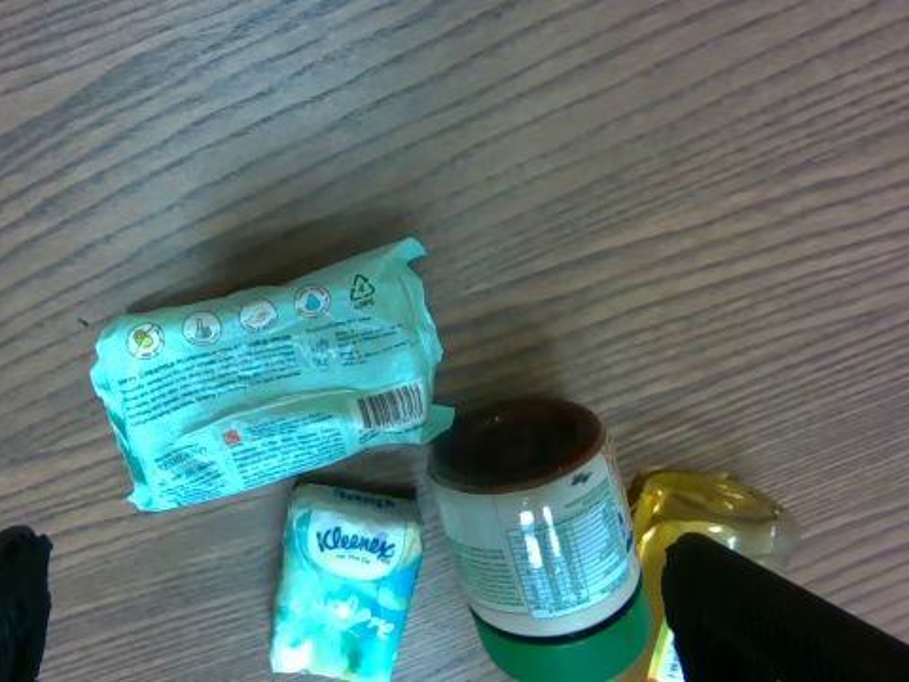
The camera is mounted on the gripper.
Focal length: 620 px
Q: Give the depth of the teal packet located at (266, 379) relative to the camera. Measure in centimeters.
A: 21.6
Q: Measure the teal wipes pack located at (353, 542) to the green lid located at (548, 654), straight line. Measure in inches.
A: 3.0
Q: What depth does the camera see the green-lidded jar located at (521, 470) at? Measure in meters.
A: 0.201
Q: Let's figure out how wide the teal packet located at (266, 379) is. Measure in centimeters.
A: 7.1
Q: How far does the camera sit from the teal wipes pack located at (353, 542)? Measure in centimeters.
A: 23.1
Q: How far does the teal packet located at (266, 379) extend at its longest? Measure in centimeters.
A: 12.0
